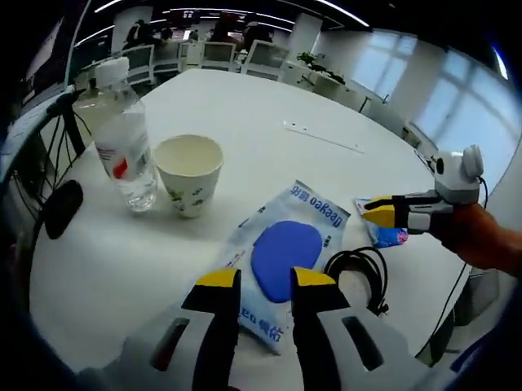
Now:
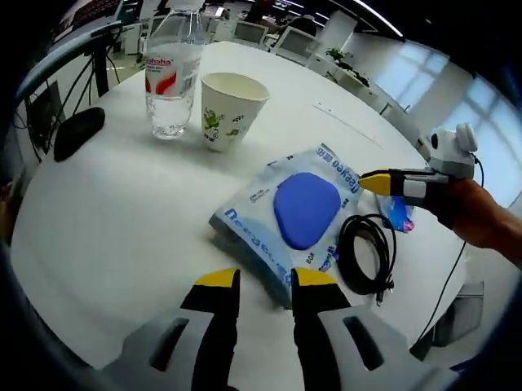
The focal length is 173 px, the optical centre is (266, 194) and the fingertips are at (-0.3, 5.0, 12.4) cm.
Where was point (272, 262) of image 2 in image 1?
[254, 325]
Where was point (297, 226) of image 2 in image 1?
[277, 280]
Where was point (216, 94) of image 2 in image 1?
[168, 176]
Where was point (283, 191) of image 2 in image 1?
[259, 248]
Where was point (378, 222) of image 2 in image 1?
[369, 254]
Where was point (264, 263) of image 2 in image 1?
[246, 328]
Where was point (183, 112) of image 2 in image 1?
[148, 183]
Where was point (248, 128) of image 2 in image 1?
[212, 192]
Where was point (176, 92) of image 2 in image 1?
[133, 174]
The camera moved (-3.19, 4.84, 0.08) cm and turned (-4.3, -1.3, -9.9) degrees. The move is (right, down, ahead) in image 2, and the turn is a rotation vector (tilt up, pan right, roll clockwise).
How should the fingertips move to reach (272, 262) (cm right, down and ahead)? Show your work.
In image 1: (254, 325)
Lens distortion: too large to triangulate
Estimated depth ≈ 12.8 cm
Right of the camera ≈ 0.5 cm
Down from the camera ≈ 5.4 cm
From the fingertips = (right, down, depth) - fingertips = (0.5, 5.4, 12.8) - (-0.3, 5.0, 12.4) = (0.8, 0.4, 0.4) cm
Between the fingers? yes
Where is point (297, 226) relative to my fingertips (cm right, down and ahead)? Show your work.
In image 1: (277, 280)
Lens distortion: too large to triangulate
Estimated depth ≈ 16.9 cm
Right of the camera ≈ 3.1 cm
Down from the camera ≈ 3.3 cm
From the fingertips = (right, down, depth) - fingertips = (3.1, 3.3, 16.9) - (-0.3, 5.0, 12.4) = (3.4, -1.7, 4.5) cm
Between the fingers? no
